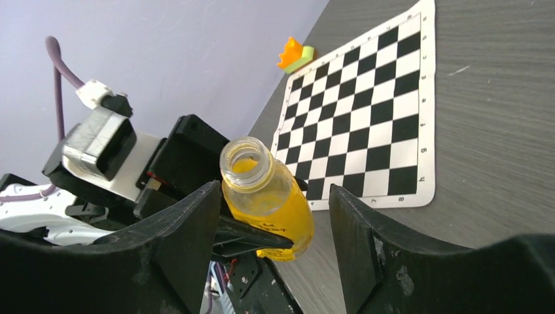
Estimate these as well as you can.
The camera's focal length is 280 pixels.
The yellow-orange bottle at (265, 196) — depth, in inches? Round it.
7 in

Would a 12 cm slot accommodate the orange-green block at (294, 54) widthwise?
Yes

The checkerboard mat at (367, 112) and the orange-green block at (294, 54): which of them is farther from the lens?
The orange-green block

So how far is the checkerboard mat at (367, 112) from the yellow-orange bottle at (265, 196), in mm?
312 mm

